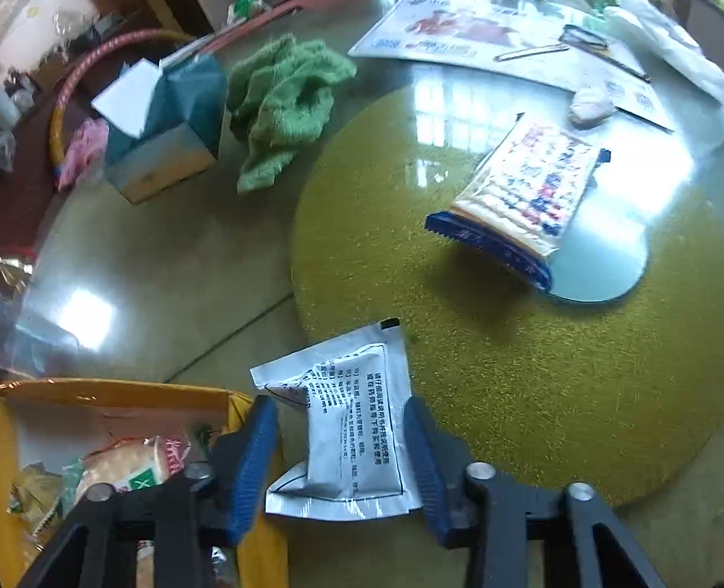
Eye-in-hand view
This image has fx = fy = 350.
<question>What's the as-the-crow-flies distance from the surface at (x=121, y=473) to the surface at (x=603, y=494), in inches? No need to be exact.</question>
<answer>~9 inches</answer>
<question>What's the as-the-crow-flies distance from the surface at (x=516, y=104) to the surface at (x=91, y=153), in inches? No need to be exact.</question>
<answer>~19 inches</answer>
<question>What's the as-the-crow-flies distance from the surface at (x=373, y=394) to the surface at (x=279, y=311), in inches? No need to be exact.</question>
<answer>~3 inches</answer>
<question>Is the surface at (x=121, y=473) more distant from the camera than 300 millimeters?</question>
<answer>Nope.</answer>
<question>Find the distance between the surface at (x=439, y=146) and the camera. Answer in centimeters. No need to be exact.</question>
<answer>21 centimeters or so.</answer>
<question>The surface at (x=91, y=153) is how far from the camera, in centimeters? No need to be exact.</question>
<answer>The surface at (x=91, y=153) sits about 33 centimeters away.</answer>
